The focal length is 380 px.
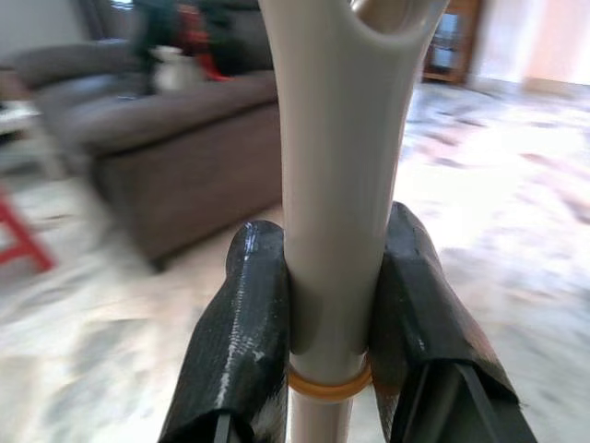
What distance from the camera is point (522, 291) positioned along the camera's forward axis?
3.360 feet

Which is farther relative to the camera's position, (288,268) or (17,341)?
(17,341)

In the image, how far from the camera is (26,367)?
0.943 meters

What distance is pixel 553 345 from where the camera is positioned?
898 mm

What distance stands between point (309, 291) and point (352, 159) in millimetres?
28

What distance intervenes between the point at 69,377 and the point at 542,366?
3.718 feet

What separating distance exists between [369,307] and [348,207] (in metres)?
0.028

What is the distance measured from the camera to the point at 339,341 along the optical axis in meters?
0.083

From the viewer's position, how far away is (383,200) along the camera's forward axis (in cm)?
7.0

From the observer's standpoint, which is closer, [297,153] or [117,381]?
[297,153]

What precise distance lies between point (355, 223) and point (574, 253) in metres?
1.360

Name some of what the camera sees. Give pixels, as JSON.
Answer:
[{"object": "broom handle", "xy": [336, 138]}]

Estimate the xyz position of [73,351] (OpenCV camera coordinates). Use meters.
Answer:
(-0.585, 0.342, 0.971)

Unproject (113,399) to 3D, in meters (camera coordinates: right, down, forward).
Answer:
(-0.429, 0.418, 0.868)

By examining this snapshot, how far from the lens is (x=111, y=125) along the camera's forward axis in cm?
87.8

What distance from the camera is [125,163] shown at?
3.005 ft

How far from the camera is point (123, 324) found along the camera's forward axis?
3.364ft
